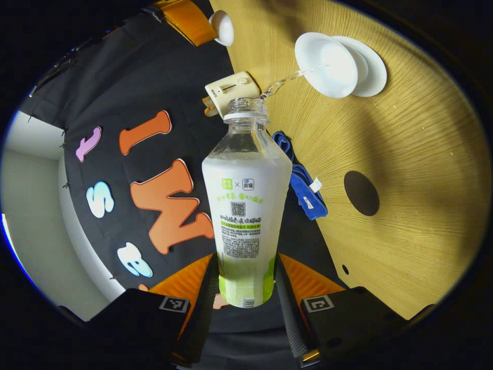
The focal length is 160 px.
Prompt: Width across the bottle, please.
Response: 5.0 centimeters

